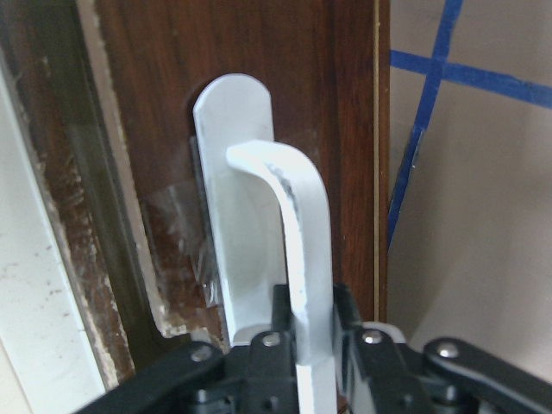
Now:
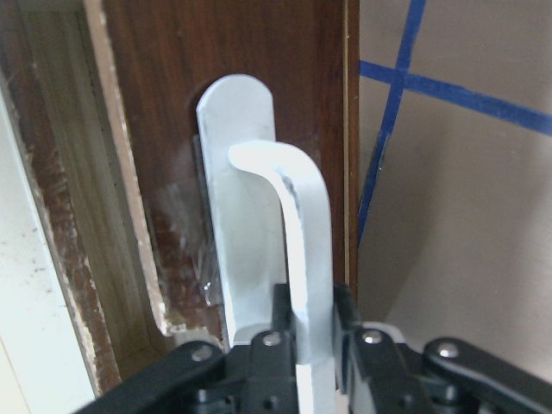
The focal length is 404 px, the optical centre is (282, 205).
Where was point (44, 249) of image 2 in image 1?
[59, 269]
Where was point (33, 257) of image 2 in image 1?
[47, 278]
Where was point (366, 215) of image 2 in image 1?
[396, 216]
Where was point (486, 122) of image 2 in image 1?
[538, 114]
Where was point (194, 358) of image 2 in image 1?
on the gripper
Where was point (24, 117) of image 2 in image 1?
[35, 121]
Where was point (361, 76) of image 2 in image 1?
[393, 67]
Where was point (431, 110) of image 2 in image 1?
[473, 102]
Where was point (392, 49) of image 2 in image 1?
[427, 37]
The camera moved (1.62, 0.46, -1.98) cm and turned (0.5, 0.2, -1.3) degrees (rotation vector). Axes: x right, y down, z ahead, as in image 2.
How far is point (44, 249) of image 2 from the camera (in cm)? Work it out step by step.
Same point in image 1: (59, 269)
Lens distortion: small
Without the rotation = (59, 269) rotated by (-0.5, -0.2, 1.3) degrees = (55, 268)
Disparity in y = 268 − 249 = 19 px
Pixels from centre = 268 − 205 = 63 px
Depth = (focal length × move down − pixels from centre × move ahead) ÷ disparity = (404 × 0.46 − 63 × (-1.98)) ÷ 19 = (185.84 − (-124.74)) ÷ 19 = 310.58 ÷ 19 = 16.3 cm
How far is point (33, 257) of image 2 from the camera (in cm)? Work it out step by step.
Same point in image 1: (47, 278)
Lens distortion: small
Without the rotation = (47, 278) rotated by (-0.5, -0.2, 1.3) degrees = (43, 276)
Disparity in y = 276 − 257 = 19 px
Pixels from centre = 276 − 205 = 71 px
Depth = (focal length × move down − pixels from centre × move ahead) ÷ disparity = (404 × 0.46 − 71 × (-1.98)) ÷ 19 = (185.84 − (-140.58)) ÷ 19 = 326.42 ÷ 19 = 17.2 cm
